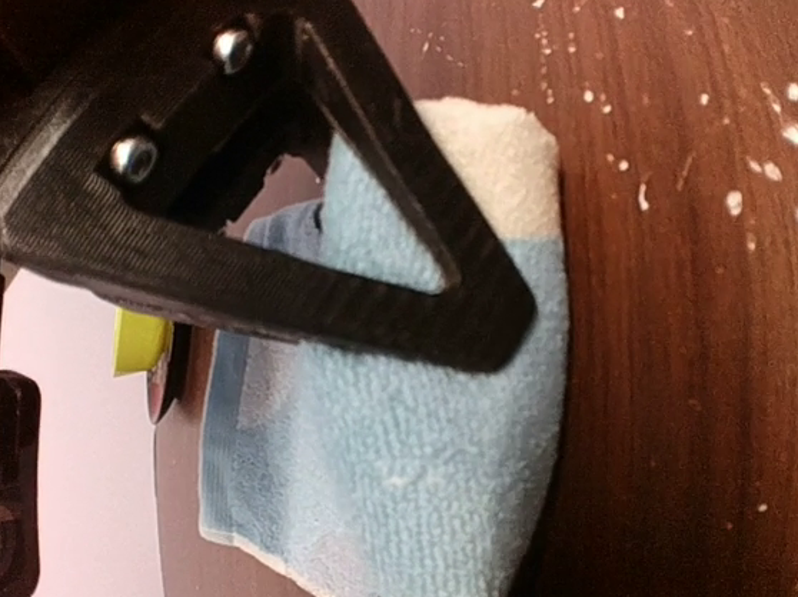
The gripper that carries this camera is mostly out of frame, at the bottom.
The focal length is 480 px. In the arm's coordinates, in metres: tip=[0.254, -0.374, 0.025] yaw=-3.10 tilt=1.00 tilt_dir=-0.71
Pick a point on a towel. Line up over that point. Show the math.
Towel: pixel (379, 476)
Going straight down, the gripper lands at: (495, 577)
Error right in the picture ≈ 0.011 m (measured in the arm's xy plane; from this camera angle, the point appears left of the landing spot)
Error up in the picture ≈ 0.028 m
Picture right, in the arm's axes = (cos(yaw), sin(yaw)) = (cos(-3.10), sin(-3.10)) = (-0.999, -0.042)
Picture up, in the arm's axes = (-sin(yaw), cos(yaw)) = (0.042, -0.999)
Move = error right × picture right + error up × picture up = 0.011 × (-0.999, -0.042) + 0.028 × (0.042, -0.999) = (-0.010, -0.028) m
Target = tip + move = (0.254, -0.374) + (-0.010, -0.028) = (0.244, -0.402) m
Distance to move = √((-0.010)² + (-0.028)²) = 0.030 m
Lined up before moving (within 0.02 m)? 0.030 ≥ 0.02, so no
